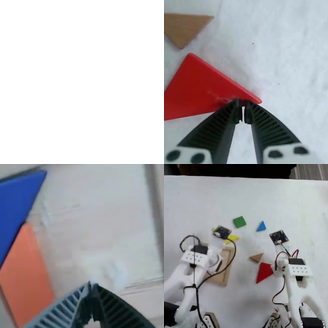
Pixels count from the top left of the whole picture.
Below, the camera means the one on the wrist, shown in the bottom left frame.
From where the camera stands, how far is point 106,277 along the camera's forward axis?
13.4cm

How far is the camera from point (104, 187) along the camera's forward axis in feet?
0.374

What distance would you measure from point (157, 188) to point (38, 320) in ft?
0.271

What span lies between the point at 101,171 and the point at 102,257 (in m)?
0.046

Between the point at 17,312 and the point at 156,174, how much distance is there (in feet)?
0.367

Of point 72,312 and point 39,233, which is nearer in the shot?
point 72,312

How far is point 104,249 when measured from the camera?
0.127m

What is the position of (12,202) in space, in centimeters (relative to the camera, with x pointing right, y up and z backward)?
(-3.5, 2.2, -11.9)

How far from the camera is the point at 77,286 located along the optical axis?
138 millimetres

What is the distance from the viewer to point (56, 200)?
120 millimetres

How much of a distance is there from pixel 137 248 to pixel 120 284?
0.082 ft

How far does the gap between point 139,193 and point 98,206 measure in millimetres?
21

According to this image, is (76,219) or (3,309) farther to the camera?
(3,309)

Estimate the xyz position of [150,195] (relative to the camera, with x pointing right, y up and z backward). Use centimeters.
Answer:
(3.4, 2.5, -11.3)

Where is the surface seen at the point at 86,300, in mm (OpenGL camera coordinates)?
(2, -27, -116)

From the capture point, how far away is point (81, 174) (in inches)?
4.45

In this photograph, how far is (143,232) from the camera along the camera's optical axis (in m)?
0.121

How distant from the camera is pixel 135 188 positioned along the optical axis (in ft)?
0.369

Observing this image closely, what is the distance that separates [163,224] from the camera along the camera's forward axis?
11.8 cm
